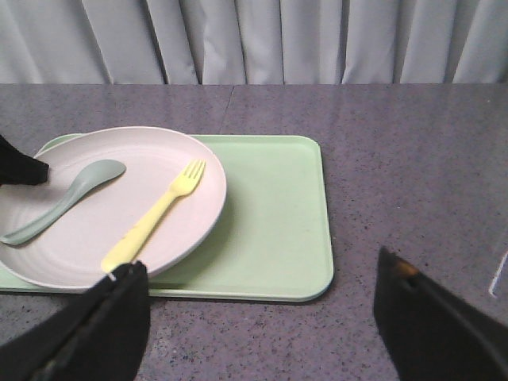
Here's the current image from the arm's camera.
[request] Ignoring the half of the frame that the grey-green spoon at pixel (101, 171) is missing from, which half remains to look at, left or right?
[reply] left
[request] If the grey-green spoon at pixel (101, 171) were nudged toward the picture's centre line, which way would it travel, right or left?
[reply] right
